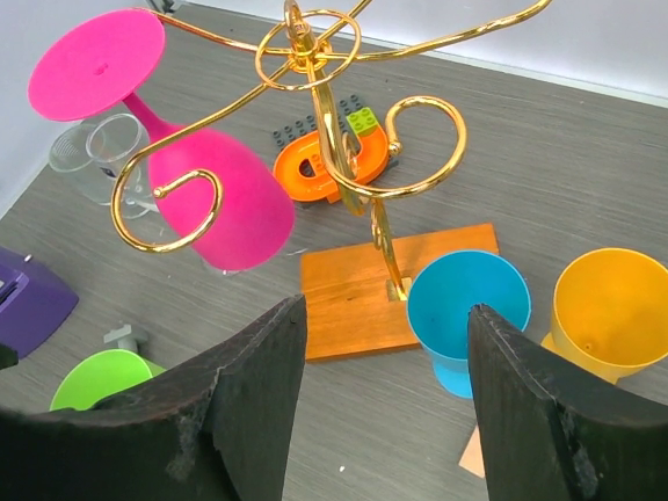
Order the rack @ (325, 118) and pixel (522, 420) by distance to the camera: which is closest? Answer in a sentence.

It's pixel (522, 420).

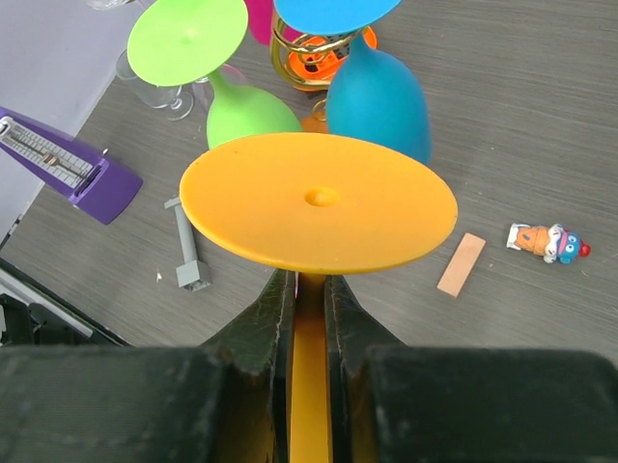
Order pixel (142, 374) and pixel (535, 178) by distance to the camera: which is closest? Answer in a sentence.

It's pixel (142, 374).

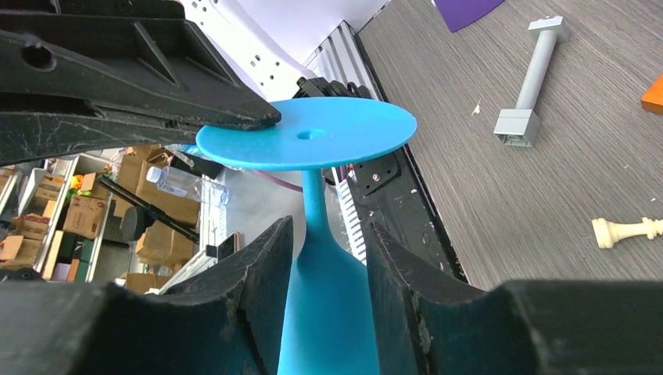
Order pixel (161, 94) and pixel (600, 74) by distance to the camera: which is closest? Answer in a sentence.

It's pixel (161, 94).

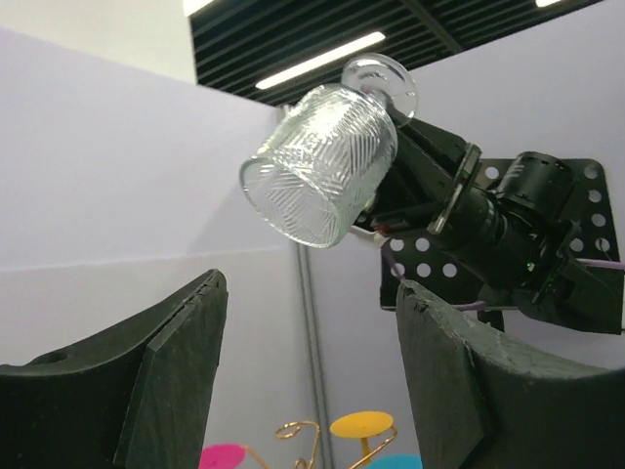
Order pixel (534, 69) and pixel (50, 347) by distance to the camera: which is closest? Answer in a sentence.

It's pixel (50, 347).

